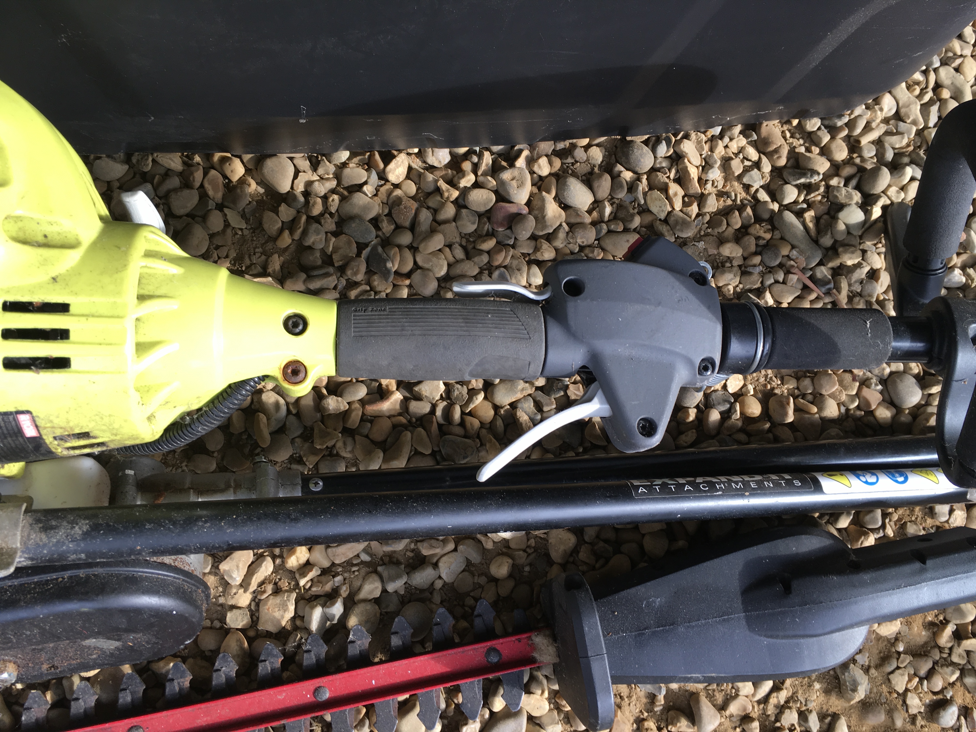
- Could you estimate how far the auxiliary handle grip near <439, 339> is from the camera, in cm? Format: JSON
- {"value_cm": 55.7}
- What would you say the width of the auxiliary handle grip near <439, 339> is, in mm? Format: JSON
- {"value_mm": 45}
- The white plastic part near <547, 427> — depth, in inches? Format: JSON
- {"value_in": 22.6}
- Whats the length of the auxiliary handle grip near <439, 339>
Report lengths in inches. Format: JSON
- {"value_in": 4.7}
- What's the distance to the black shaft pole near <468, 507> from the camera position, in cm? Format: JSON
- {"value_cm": 61.8}
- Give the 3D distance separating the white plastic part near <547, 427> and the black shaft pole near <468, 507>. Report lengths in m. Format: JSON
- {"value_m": 0.084}
